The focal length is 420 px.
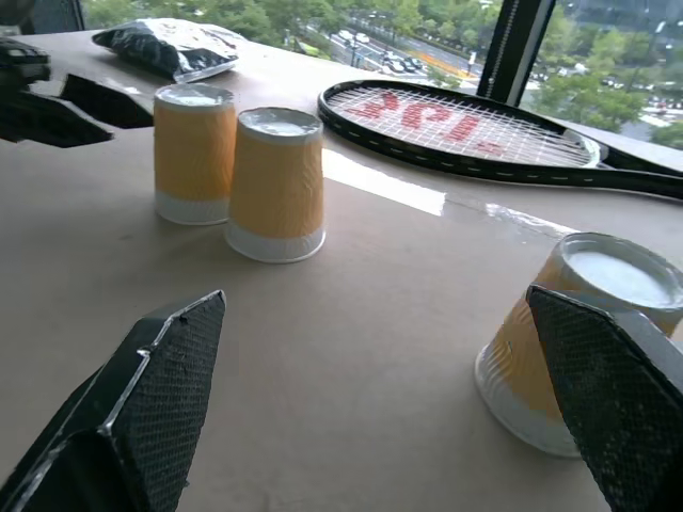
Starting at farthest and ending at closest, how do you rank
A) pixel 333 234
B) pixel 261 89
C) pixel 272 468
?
pixel 261 89
pixel 333 234
pixel 272 468

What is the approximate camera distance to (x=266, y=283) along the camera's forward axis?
26.4 cm

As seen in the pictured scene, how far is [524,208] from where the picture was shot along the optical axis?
0.381m

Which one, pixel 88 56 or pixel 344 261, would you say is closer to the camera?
pixel 344 261

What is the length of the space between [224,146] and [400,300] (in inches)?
6.22

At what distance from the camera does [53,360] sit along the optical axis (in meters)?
0.201

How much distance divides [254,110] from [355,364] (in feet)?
0.562

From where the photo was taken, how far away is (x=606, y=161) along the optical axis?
47.7 centimetres

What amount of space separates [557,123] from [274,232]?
44.8 centimetres

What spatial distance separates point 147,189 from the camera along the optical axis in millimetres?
335

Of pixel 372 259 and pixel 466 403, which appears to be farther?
pixel 372 259

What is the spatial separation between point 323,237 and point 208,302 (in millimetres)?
221

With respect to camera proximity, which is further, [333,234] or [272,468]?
[333,234]

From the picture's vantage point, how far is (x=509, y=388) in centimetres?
19.3

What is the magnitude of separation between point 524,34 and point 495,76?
0.297ft

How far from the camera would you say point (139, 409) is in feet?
0.210

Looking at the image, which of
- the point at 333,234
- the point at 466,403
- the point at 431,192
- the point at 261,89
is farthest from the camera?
the point at 261,89

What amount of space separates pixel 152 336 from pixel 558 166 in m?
0.444

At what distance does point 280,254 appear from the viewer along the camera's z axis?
0.921ft

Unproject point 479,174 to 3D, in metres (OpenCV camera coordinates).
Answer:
(0.143, -0.083, 0.418)

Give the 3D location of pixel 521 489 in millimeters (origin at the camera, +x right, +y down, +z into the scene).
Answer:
(77, 97, 174)

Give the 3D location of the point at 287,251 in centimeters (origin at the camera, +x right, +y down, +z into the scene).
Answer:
(-3.3, -0.4, 28.2)

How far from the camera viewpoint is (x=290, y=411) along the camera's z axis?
0.194m
